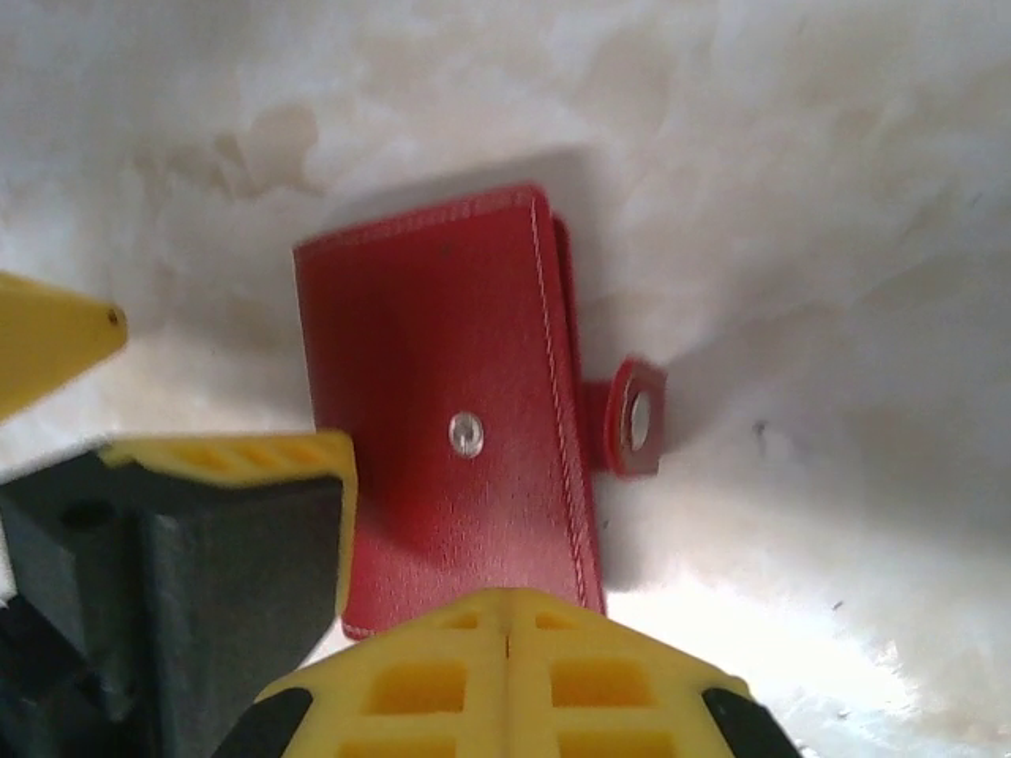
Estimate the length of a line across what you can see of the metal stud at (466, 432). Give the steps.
Physical size ≈ 1.0 cm
Endpoints: (466, 412), (466, 457)
Apparent size = 457 - 412 = 45 px
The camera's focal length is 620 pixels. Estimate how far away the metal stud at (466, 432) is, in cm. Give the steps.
Depth = focal length * physical size / apparent size = 620 * 1.0 / 45 = 13.8 cm
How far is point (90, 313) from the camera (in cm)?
18.2
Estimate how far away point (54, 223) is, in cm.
22.3
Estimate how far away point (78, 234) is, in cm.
21.8
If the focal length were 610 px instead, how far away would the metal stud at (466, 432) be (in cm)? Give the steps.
Depth = focal length * physical size / apparent size = 610 * 1.0 / 45 = 13.6 cm
